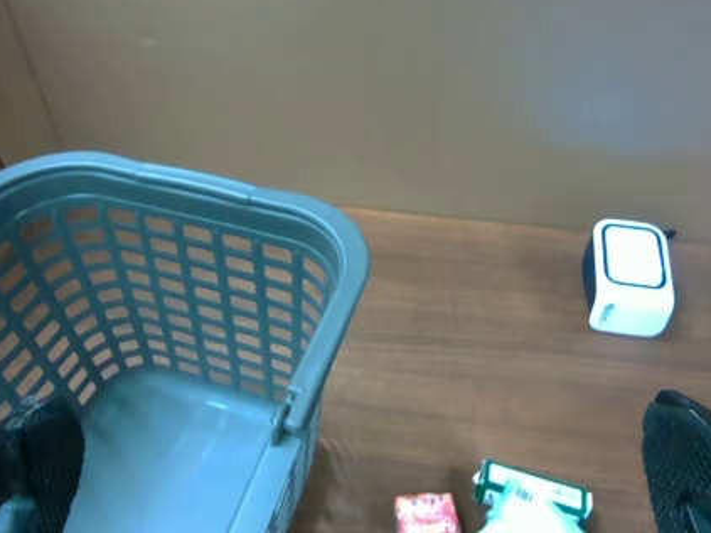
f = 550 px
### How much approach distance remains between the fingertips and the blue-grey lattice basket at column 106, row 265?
roughly 0.343 m

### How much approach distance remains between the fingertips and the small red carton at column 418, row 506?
roughly 0.252 m

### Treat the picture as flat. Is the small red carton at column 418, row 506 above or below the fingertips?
below

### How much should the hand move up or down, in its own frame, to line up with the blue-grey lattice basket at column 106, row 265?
down by 0.165 m

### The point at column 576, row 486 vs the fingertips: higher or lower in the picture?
lower

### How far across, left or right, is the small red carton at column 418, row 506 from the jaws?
right by 0.047 m

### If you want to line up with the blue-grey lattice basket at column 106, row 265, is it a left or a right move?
left

